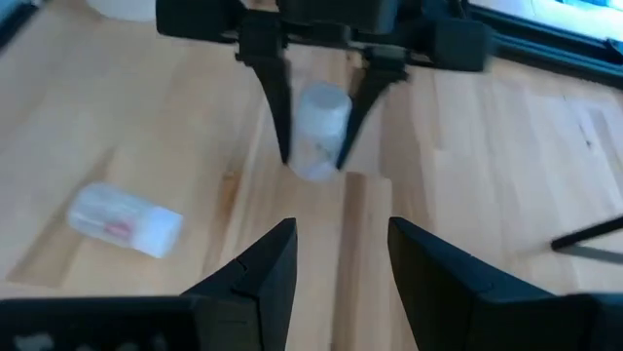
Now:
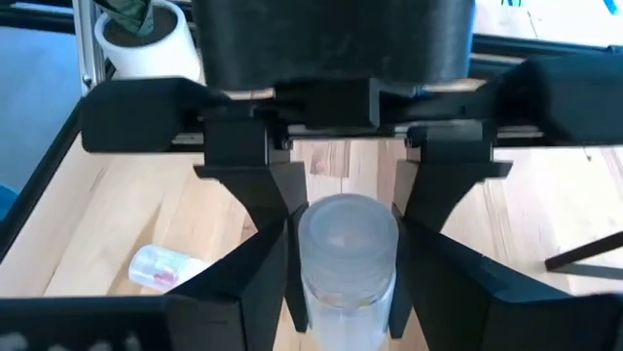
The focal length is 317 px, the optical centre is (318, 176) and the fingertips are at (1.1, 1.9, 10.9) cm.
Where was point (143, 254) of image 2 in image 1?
[91, 195]
